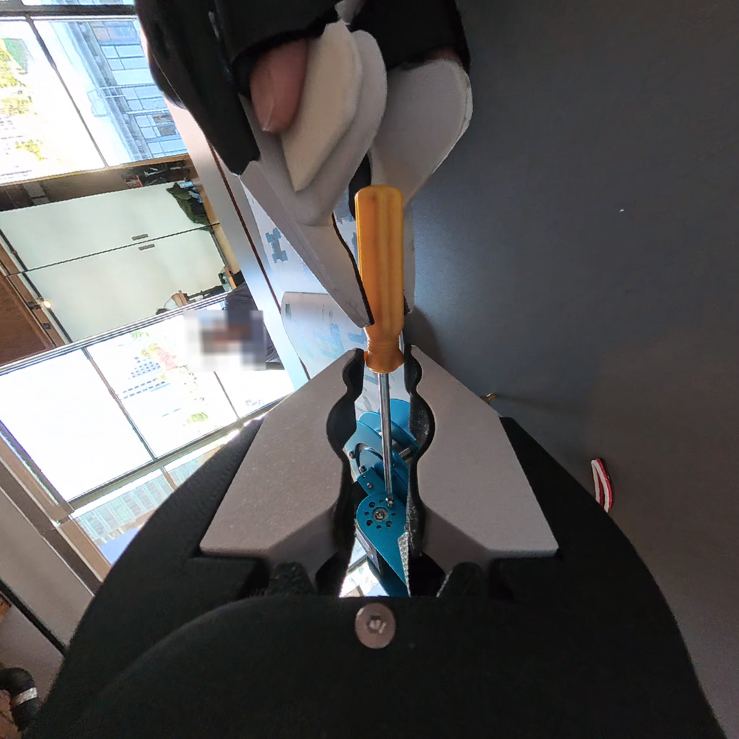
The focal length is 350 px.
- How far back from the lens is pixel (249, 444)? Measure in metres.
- I'd say 0.088 m.
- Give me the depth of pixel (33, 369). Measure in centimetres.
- The depth is 284.8 cm.
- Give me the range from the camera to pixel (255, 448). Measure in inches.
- I'd say 3.4 in.
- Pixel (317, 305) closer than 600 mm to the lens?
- yes
